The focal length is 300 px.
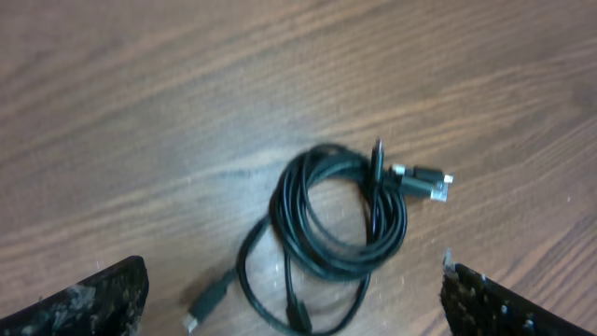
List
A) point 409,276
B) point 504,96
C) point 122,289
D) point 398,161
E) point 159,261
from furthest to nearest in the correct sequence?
1. point 504,96
2. point 398,161
3. point 409,276
4. point 159,261
5. point 122,289

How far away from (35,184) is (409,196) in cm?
26.9

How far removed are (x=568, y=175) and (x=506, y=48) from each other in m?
0.145

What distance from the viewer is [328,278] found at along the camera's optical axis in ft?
0.672

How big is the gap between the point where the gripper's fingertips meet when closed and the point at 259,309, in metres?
0.124

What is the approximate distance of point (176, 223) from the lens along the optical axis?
208mm

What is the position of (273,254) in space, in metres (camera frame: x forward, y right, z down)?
(0.217, -0.018, 0.061)

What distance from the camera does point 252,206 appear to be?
8.73 inches

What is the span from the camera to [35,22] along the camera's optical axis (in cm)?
22.0

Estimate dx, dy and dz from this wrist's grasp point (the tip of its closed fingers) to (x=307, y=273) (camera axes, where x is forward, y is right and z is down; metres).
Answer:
(0.124, 0.007, 0.042)

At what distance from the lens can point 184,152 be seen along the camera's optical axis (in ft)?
0.724

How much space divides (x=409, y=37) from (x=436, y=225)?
18.1 cm

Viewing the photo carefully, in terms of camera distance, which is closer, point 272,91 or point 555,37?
point 272,91

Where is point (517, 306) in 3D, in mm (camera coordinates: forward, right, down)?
(66, 48, 30)

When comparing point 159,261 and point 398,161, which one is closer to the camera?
point 159,261

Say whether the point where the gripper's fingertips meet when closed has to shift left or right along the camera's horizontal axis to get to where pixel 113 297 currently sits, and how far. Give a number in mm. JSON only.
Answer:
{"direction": "left", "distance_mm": 47}

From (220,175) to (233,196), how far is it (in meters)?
0.019

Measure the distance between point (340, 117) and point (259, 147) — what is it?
74mm

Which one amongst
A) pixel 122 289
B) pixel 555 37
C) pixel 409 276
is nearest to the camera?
pixel 122 289

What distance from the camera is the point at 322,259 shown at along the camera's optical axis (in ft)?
0.669

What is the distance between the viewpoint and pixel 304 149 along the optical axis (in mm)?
242

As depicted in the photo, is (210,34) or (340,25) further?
(340,25)

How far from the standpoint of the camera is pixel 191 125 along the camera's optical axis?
8.93 inches

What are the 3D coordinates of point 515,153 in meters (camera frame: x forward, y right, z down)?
(0.289, 0.208, -0.015)

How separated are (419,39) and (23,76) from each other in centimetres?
32.9

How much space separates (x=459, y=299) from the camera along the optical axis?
0.086 metres

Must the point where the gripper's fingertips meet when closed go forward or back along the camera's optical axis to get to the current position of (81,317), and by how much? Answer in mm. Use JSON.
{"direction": "back", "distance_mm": 28}
